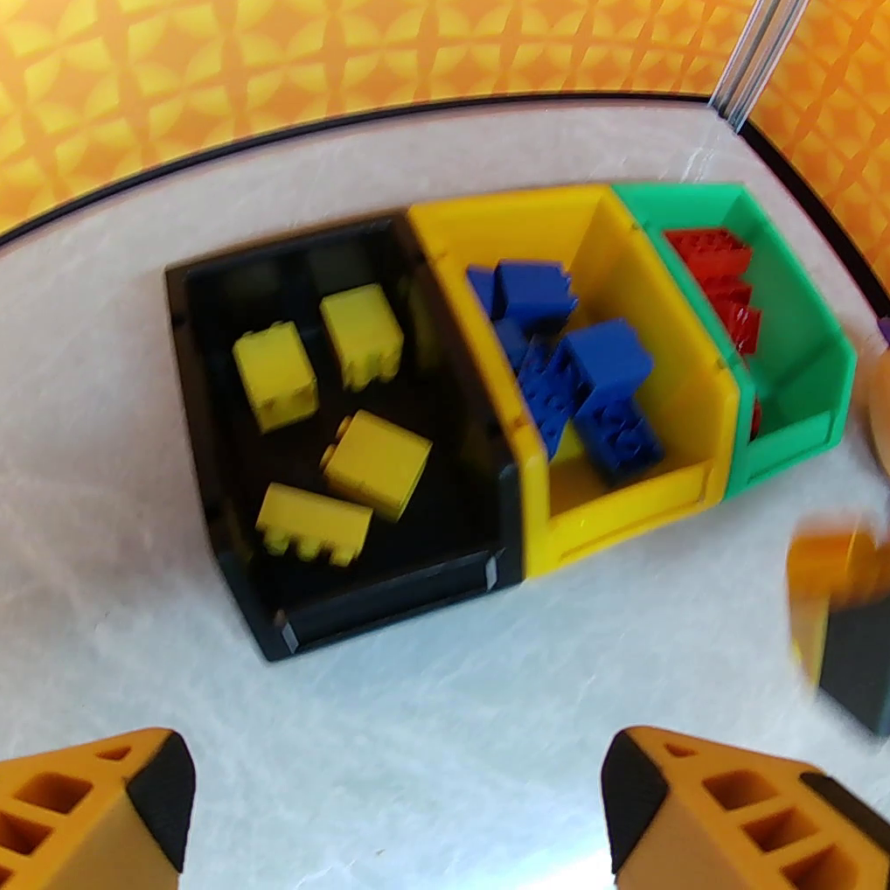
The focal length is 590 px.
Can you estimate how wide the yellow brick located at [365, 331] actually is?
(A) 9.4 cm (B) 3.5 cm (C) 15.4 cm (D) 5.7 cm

B

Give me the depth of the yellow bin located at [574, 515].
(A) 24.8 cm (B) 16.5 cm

A

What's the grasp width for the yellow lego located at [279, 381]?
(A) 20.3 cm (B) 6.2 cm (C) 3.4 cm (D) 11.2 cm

C

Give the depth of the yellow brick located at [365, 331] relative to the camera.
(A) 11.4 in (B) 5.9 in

A

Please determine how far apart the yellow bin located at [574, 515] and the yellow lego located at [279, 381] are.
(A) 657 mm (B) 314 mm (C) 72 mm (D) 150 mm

D

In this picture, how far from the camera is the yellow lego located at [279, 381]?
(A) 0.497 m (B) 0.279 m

B

